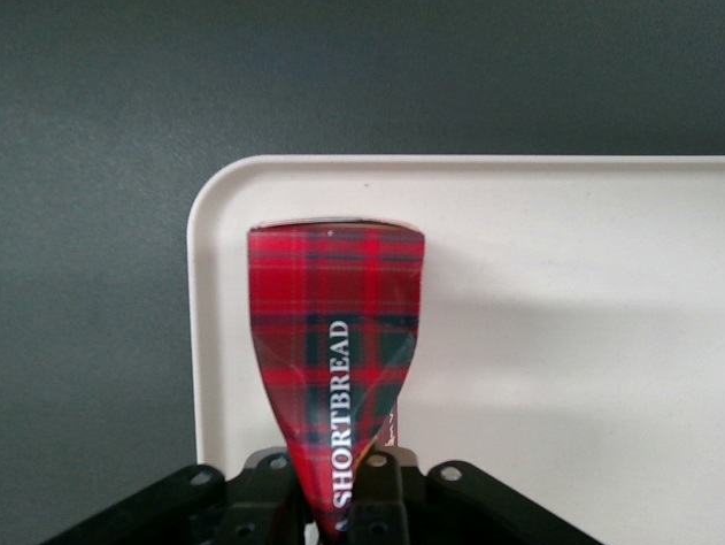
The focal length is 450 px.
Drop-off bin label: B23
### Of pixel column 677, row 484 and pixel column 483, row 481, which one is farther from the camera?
pixel column 677, row 484

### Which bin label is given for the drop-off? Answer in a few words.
Bin B23

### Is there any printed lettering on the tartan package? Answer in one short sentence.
Yes, the package has lettering printed on it.

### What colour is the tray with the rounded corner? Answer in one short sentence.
The tray is white.

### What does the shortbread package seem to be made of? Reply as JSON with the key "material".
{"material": "cardboard"}

